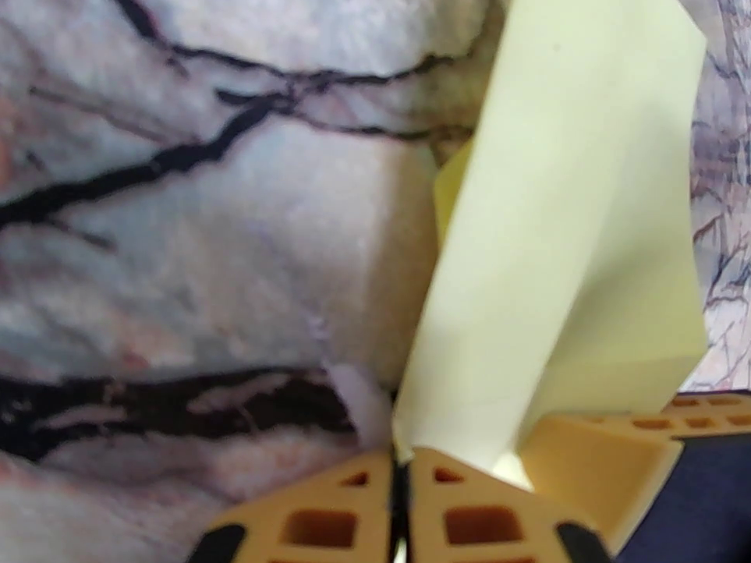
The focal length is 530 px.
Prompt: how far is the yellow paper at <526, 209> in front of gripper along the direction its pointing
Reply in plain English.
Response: The along-axis distance from the fingertips to the yellow paper at <526, 209> works out to 0.017 metres.

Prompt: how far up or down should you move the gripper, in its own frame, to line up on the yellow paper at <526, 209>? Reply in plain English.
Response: The up/down offset of the yellow paper at <526, 209> from the tool axis, in the end effector's frame, is 0.042 metres up.

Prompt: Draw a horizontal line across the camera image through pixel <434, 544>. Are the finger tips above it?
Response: Yes.

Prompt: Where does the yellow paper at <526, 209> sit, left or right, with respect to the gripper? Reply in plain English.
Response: Relative to the end effector, the yellow paper at <526, 209> falls on the right.

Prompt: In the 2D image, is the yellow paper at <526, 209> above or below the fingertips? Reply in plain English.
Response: In the 2D image, the yellow paper at <526, 209> is above the fingertips.

